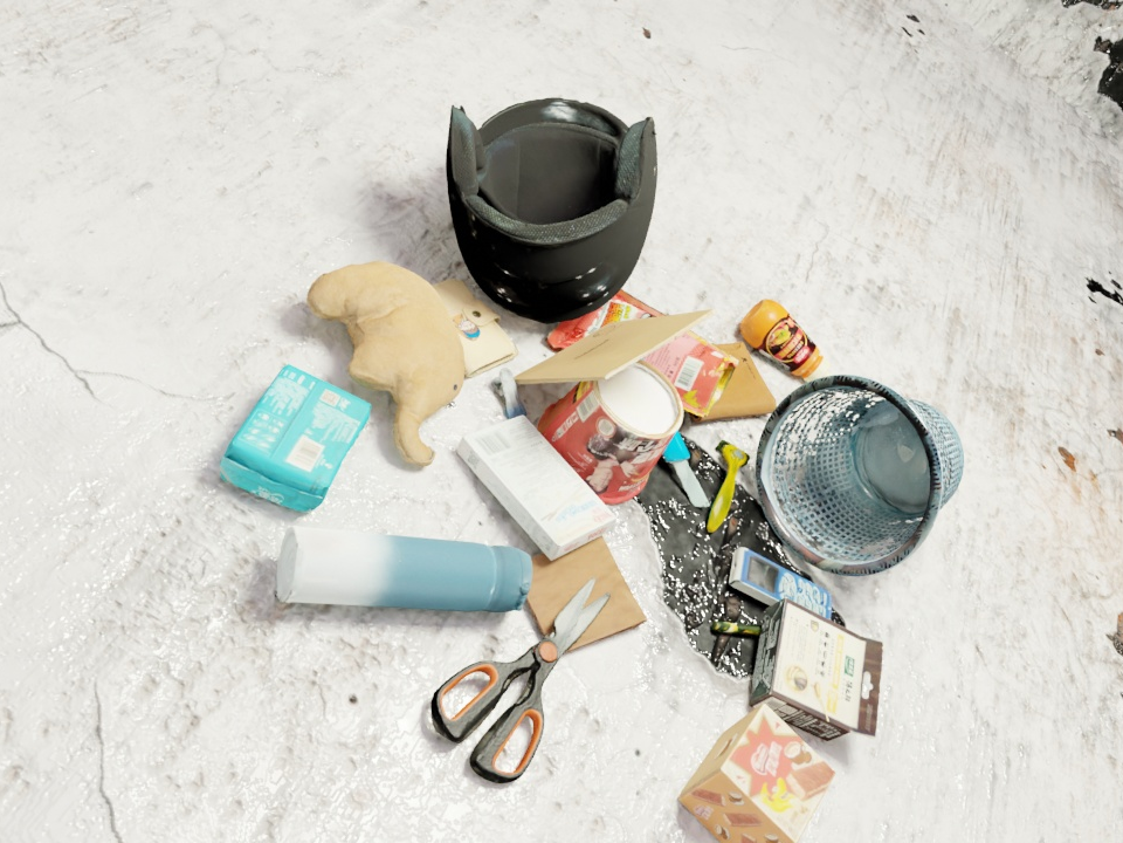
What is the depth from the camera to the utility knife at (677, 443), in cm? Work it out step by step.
Edges: (670, 384), (706, 508)
Real span parallel to the image plane ~ 14.5 cm
Span in pixels = sqrt((706 - 670)**2 + (508 - 384)**2) = 129 px
Focal length ~ 1070 px
Depth = focal length * real span / span in pixels = 1070 * 14.5 / 129 = 120.3 cm
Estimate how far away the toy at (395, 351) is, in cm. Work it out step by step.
Edges: (320, 275), (432, 460)
Real span parallel to the image plane ~ 21.7 cm
Span in pixels = sqrt((432 - 320)**2 + (460 - 275)**2) = 216 px
Depth = focal length * real span / span in pixels = 1070 * 21.7 / 216 = 107.5 cm
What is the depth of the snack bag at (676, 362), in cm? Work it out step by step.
Edges: (560, 323), (719, 399)
Real span parallel to the image plane ~ 20.8 cm
Span in pixels = sqrt((719 - 560)**2 + (399 - 323)**2) = 176 px
Depth = focal length * real span / span in pixels = 1070 * 20.8 / 176 = 126.5 cm
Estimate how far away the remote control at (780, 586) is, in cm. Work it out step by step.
Edges: (731, 564), (832, 614)
Real span parallel to the image plane ~ 12.4 cm
Span in pixels = sqrt((832 - 731)**2 + (614 - 564)**2) = 113 px
Depth = focal length * real span / span in pixels = 1070 * 12.4 / 113 = 117.4 cm
